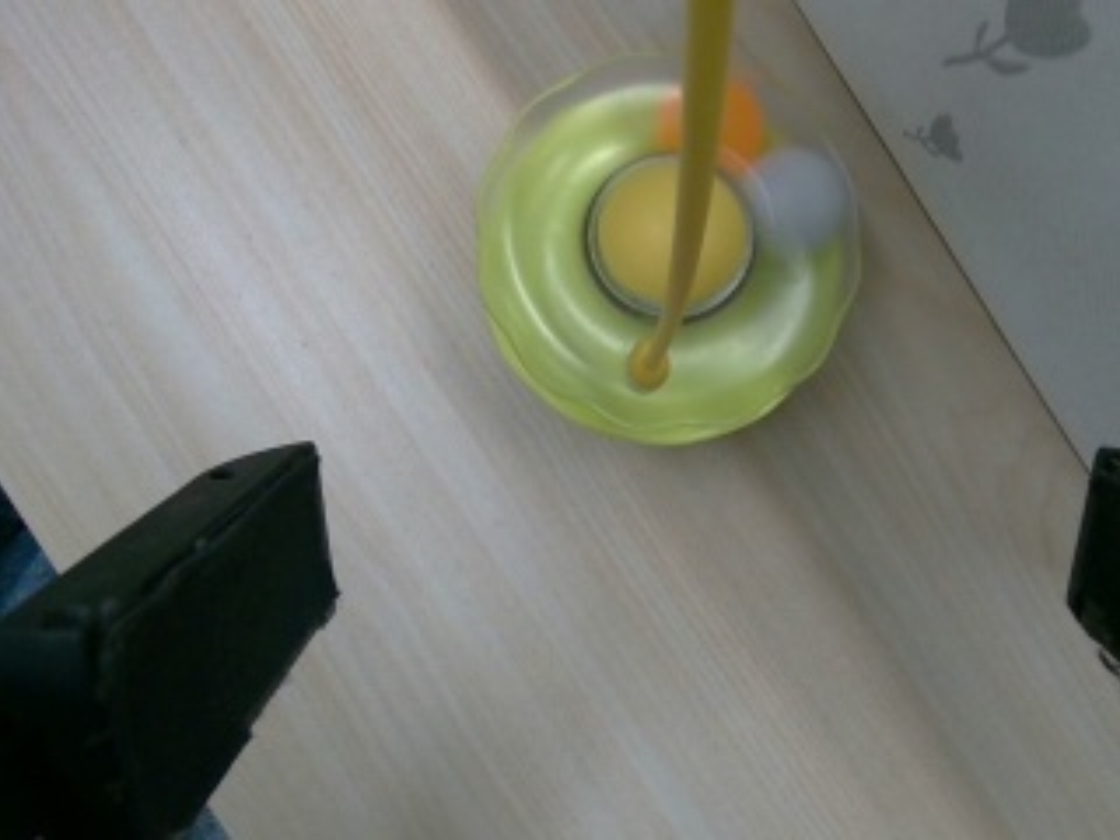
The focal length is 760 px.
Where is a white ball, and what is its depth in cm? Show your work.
Position in the image: (796, 180)
Edge pixels: (789, 147), (811, 247)
Size in pixels = √((811 − 789)² + (247 − 147)²) = 102 px
Actual size ≈ 2.3 cm
Distance from the camera = focal length × actual size / size in pixels = 760 × 2.3 / 102 = 17.1 cm
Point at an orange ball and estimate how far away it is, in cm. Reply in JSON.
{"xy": [747, 141], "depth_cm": 16.6}
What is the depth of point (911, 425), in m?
0.22
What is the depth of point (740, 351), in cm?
16.7
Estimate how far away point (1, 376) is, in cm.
21.6
